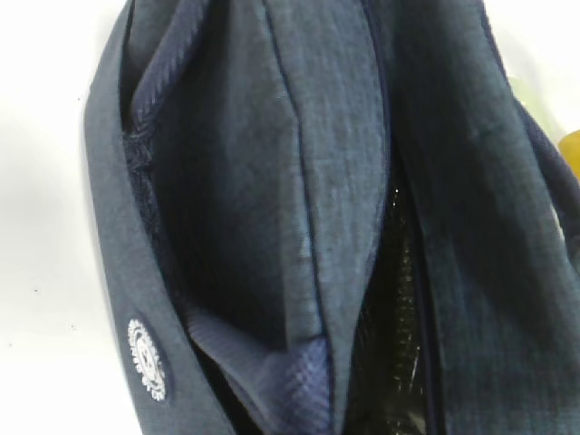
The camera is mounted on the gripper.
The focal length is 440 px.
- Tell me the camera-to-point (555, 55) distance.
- 43.6 cm
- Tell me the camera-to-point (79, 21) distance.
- 29.4 cm
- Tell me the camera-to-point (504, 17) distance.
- 43.2 cm
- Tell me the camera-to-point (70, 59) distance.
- 28.9 cm
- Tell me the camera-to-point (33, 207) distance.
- 27.3 cm
